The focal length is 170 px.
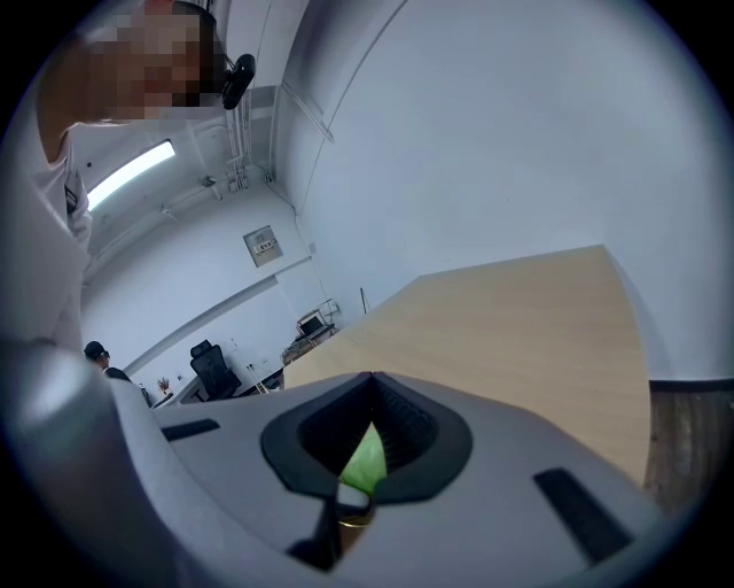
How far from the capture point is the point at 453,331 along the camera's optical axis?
439 millimetres

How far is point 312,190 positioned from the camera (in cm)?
171.7

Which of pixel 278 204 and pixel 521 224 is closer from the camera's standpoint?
pixel 521 224

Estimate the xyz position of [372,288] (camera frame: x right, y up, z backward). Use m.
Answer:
(0.019, 0.035, -1.792)

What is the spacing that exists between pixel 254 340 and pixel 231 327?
39.7 centimetres

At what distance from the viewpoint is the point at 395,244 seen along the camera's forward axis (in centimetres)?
121.4

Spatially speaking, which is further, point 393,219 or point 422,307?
point 393,219

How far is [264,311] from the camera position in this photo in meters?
2.403

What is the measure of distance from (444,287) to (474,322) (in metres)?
0.359

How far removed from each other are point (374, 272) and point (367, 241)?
11.95 inches

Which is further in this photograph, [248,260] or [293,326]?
[293,326]

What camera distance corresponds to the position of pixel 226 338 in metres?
2.124

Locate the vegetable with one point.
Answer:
[364, 459]

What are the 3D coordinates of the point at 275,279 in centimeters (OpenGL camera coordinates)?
(-145.6, 19.3, -247.8)

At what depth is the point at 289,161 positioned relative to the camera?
5.857ft

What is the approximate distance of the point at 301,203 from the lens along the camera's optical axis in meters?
2.160

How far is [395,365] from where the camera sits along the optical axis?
421mm

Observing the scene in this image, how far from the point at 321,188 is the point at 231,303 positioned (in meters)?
2.074
